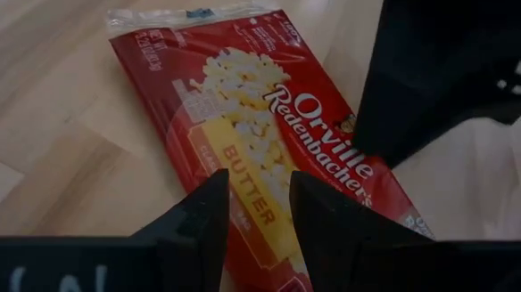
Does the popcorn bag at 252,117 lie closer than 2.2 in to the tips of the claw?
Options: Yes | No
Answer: Yes
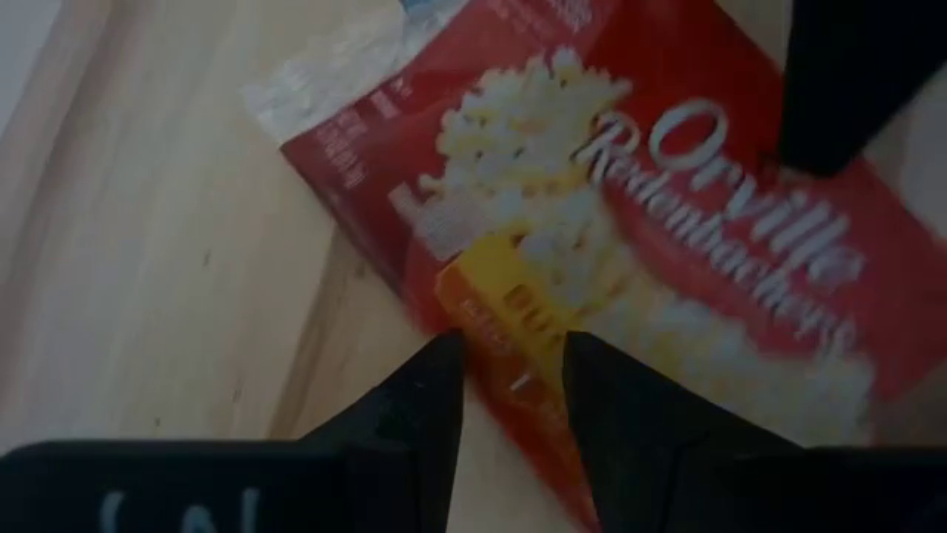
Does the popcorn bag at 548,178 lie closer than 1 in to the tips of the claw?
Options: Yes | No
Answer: No
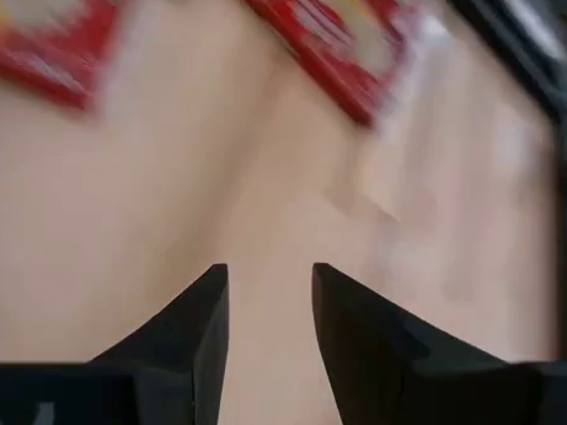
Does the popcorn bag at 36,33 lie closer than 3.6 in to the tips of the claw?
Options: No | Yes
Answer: No
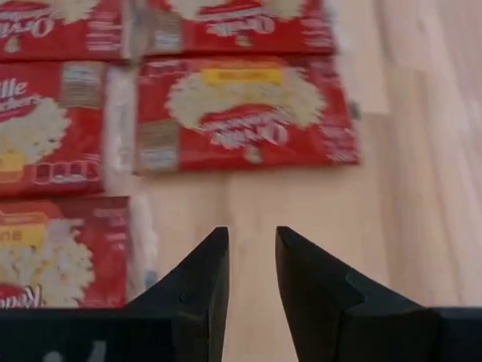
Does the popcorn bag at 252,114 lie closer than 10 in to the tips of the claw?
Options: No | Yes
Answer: Yes
